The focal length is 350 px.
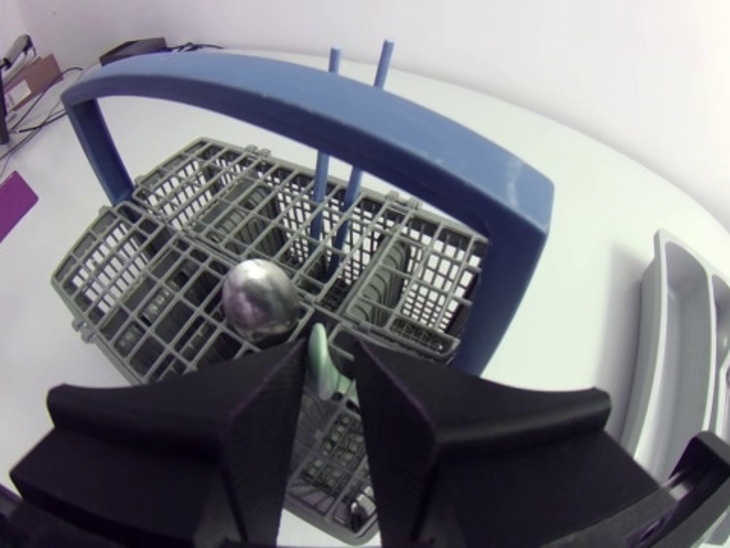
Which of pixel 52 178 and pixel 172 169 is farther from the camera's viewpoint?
pixel 52 178

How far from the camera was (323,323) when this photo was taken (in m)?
0.137

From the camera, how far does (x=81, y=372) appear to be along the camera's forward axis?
0.744 ft

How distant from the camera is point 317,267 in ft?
0.529

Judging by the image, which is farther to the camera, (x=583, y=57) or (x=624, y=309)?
(x=583, y=57)

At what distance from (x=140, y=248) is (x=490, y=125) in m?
0.466

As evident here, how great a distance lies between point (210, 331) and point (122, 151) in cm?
46.8

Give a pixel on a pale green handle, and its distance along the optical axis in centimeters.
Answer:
(321, 372), 10.4 centimeters

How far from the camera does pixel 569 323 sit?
0.271 meters

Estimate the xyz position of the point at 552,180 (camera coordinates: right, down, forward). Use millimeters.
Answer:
(241, -114, 381)

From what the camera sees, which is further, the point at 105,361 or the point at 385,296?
the point at 105,361

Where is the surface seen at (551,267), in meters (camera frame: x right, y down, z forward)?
(0.183, -0.005, 0.305)

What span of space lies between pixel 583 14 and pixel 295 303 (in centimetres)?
56.2

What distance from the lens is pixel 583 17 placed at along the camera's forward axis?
1.073 ft

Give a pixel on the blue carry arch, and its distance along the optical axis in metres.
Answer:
[318, 114], 0.056 metres

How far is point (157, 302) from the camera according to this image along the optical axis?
0.144 m

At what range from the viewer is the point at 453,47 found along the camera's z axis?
1.576 ft

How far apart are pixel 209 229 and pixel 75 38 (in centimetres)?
170.1

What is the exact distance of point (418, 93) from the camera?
0.493 meters
